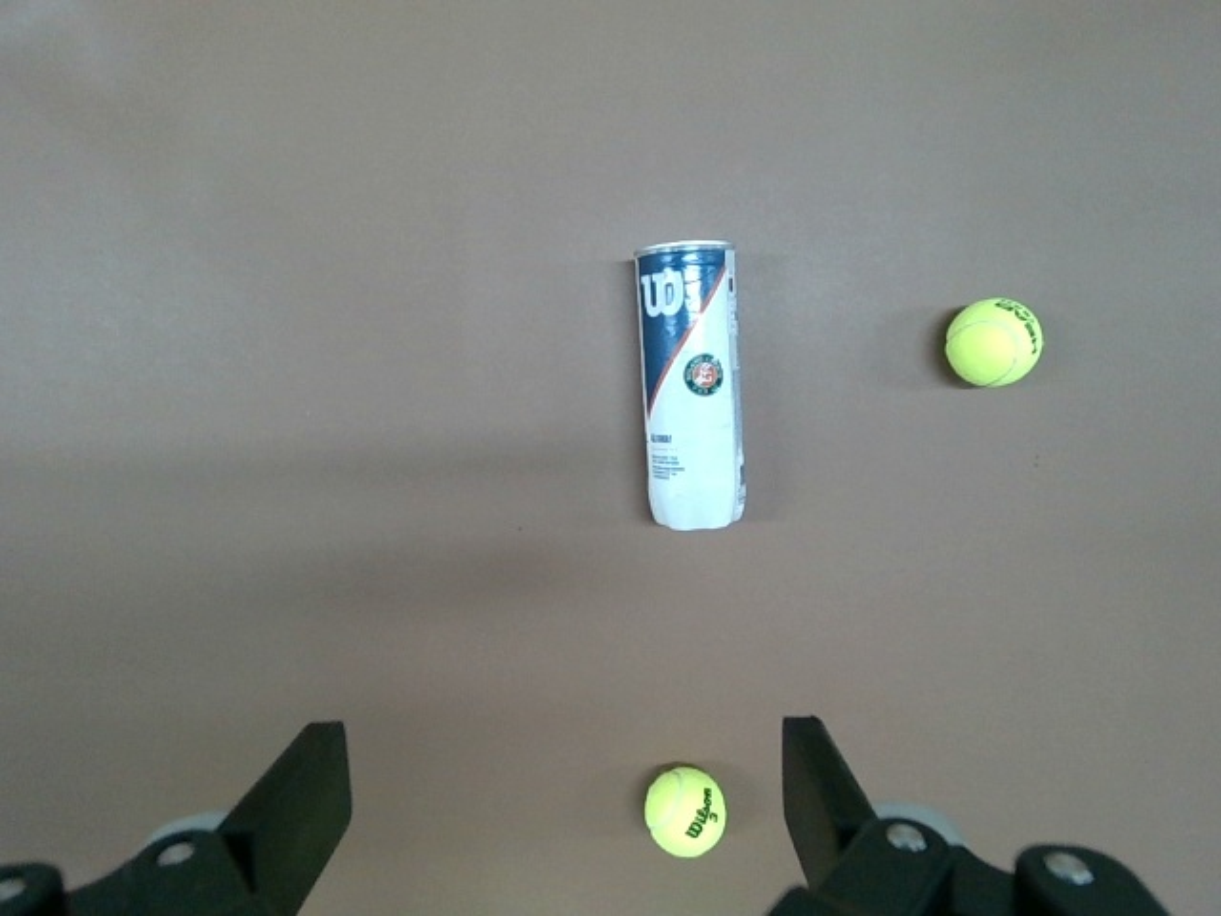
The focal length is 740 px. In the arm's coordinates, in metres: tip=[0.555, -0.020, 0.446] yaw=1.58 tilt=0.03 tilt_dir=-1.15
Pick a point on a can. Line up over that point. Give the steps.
Can: pixel (683, 277)
Spot straight below the gripper: (609, 464)
Gap right in the picture ≈ 0.056 m
Gap up in the picture ≈ 0.140 m
Picture right, in the arm's axes = (cos(yaw), sin(yaw)) = (cos(1.58), sin(1.58)) = (-0.009, 1.000)
Picture up, in the arm's axes = (-sin(yaw), cos(yaw)) = (-1.000, -0.009)
Move = gap right × picture right + gap up × picture up = 0.056 × (-0.009, 1.000) + 0.140 × (-1.000, -0.009) = (-0.141, 0.055) m
Goal = tip + move = (0.555, -0.020) + (-0.141, 0.055) = (0.414, 0.035) m
Length of the move = √((-0.141)² + 0.055²) = 0.151 m
Lined up already (within 0.02 m)? 0.151 ≥ 0.02, so no
